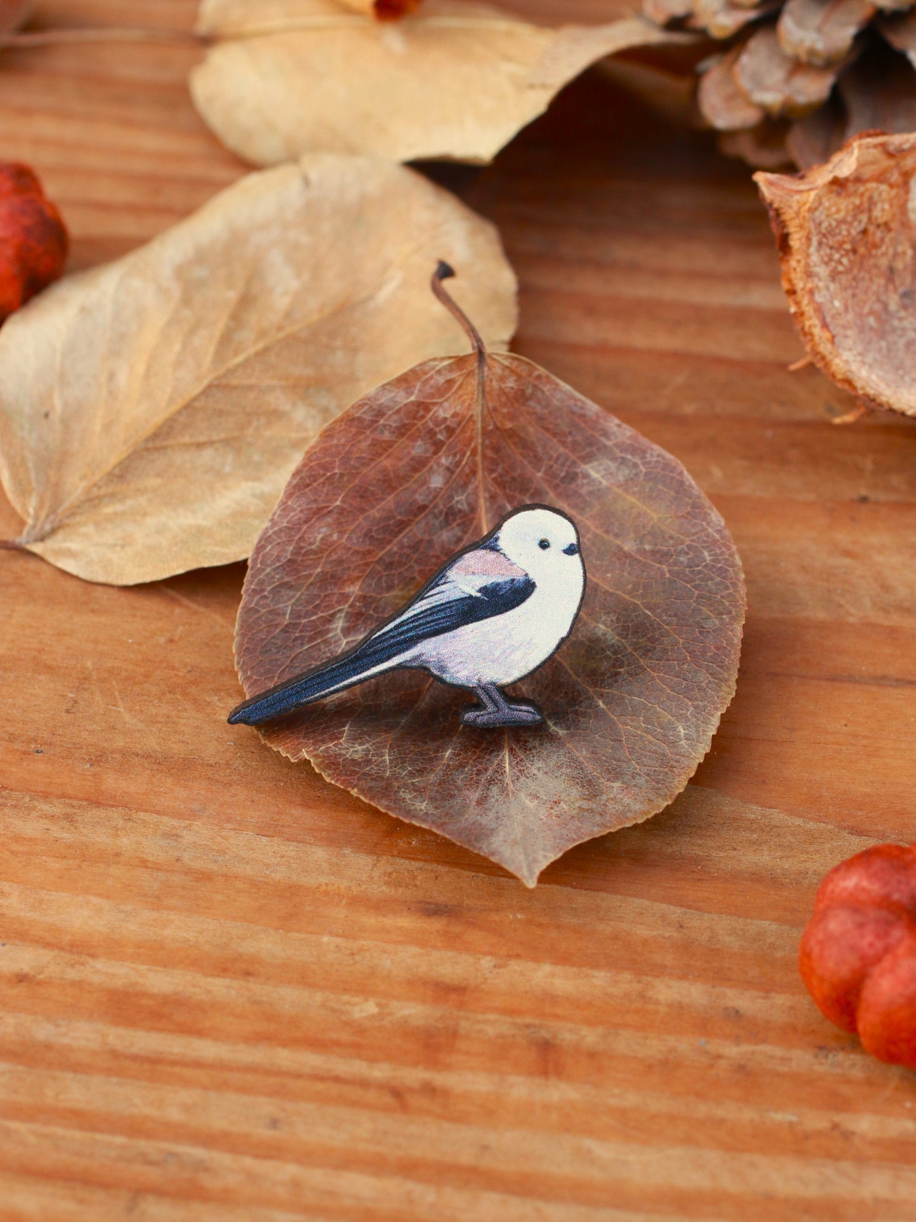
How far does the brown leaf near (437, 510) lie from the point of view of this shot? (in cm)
About 25.4 centimetres.
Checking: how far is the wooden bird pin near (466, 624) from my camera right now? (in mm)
Close to 237 millimetres.
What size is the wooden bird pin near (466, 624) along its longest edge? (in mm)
48 millimetres, roughly.
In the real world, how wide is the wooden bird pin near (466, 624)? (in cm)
About 2.2 centimetres, judging by the image.
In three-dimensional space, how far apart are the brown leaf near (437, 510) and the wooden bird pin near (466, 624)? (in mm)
Just about 23 millimetres.
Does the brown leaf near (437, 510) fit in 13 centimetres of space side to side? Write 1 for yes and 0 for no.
1
